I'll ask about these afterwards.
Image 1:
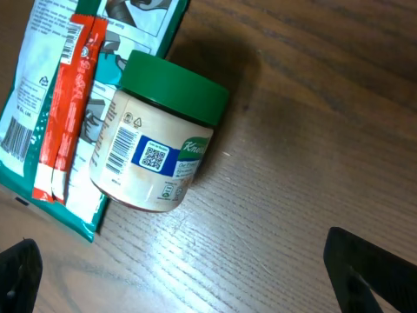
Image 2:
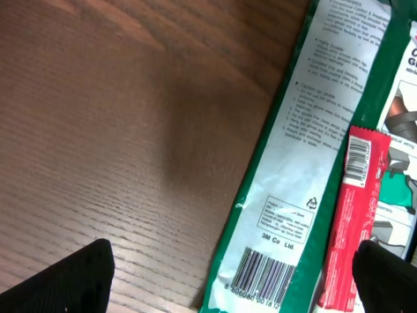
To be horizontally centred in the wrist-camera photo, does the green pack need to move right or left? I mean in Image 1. right
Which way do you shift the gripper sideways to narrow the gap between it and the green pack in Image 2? right
